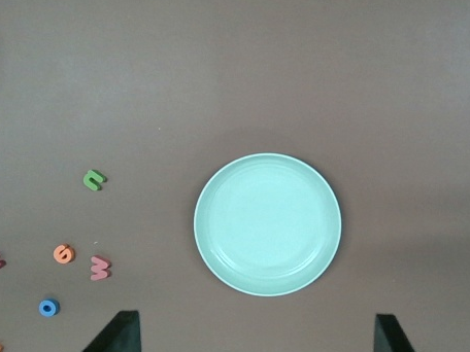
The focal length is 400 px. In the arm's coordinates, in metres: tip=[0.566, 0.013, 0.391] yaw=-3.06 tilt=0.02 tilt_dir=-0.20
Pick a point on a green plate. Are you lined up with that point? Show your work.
Green plate: pixel (266, 224)
Going straight down, the gripper lands at: (282, 190)
Gap right in the picture ≈ -0.024 m
Gap up in the picture ≈ -0.049 m
Picture right, in the arm's axes = (cos(yaw), sin(yaw)) = (cos(-3.06), sin(-3.06)) = (-0.997, -0.082)
Picture up, in the arm's axes = (-sin(yaw), cos(yaw)) = (0.082, -0.997)
Move = gap right × picture right + gap up × picture up = -0.024 × (-0.997, -0.082) + (-0.049) × (0.082, -0.997) = (0.020, 0.051) m
New position = tip + move = (0.566, 0.013) + (0.020, 0.051) = (0.586, 0.064) m
Length of the move = √(0.020² + 0.051²) = 0.055 m
Lined up (within 0.02 m)? 0.055 ≥ 0.02, so no
